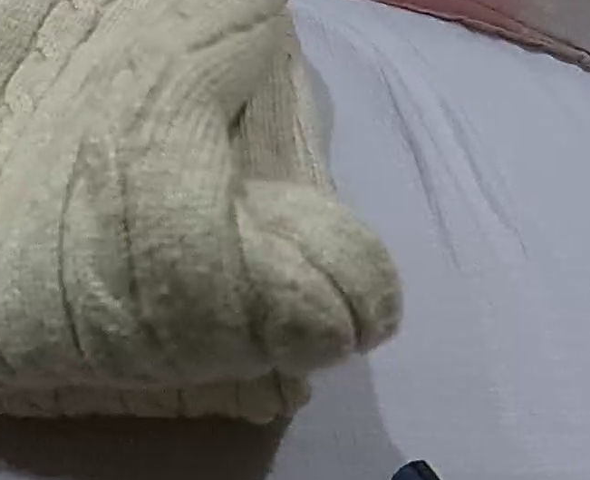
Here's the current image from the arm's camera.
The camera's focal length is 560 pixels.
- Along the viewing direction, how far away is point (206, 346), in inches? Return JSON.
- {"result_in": 3.0}
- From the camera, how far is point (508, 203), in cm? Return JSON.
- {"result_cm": 18.8}
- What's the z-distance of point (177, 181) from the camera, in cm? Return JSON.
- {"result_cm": 7.4}
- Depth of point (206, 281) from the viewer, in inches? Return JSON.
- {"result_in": 2.8}
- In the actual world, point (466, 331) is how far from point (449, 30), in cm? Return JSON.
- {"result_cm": 21.3}
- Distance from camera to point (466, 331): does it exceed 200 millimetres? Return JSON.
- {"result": false}
